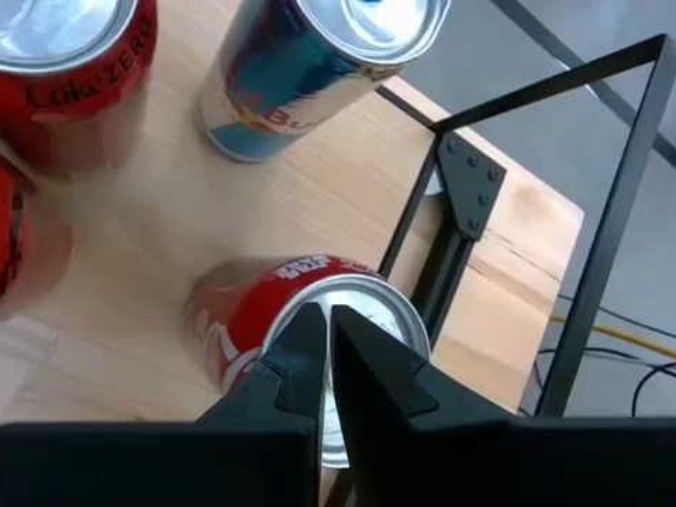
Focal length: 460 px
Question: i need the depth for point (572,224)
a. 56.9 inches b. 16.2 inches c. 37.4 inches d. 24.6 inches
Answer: b.

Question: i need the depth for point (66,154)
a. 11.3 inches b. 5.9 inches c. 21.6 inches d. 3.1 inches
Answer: b.

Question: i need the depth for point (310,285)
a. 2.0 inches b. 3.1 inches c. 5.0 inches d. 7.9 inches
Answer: c.

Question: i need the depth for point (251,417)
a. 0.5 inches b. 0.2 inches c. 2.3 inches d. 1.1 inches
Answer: c.

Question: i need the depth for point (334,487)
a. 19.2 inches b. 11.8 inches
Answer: b.

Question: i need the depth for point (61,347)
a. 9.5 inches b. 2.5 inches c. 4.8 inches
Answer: a.

